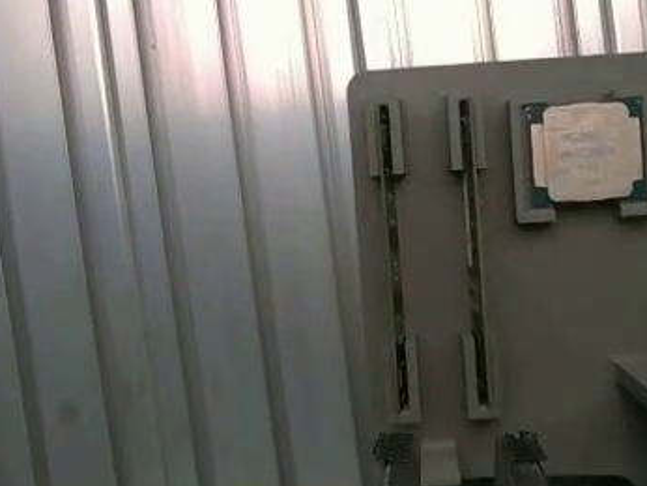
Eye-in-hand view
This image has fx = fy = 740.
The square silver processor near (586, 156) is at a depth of 31.6 cm.
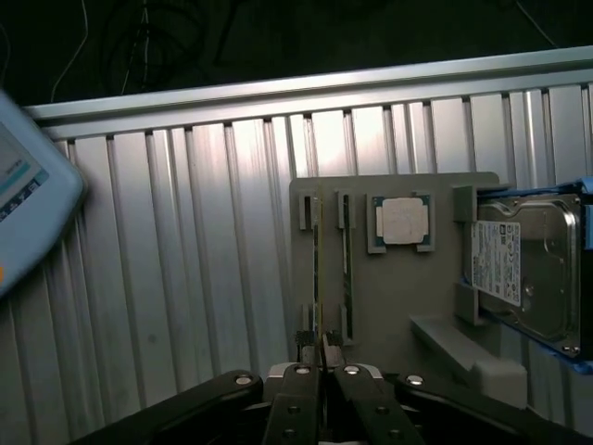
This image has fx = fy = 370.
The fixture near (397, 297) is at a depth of 36.1 cm.
